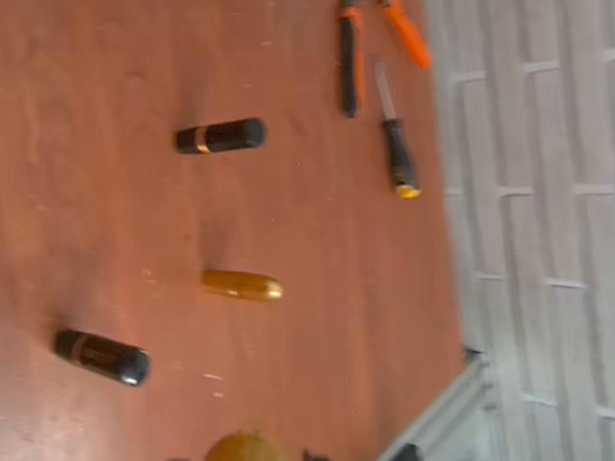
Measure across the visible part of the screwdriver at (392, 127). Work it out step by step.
Real span ≈ 15.2 cm
Edge pixels: (380, 62), (407, 198)
Span in pixels = √((407 - 380)² + (198 - 62)²) = 139 px
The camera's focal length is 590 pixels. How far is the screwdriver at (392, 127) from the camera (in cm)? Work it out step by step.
Depth = focal length · real span / span in pixels = 590 · 15.2 / 139 = 64.5 cm
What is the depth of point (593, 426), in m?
0.762
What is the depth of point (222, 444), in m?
0.088
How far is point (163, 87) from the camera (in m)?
0.454
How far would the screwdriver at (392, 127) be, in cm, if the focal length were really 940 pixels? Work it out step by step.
Depth = focal length · real span / span in pixels = 940 · 15.2 / 139 = 102.8 cm
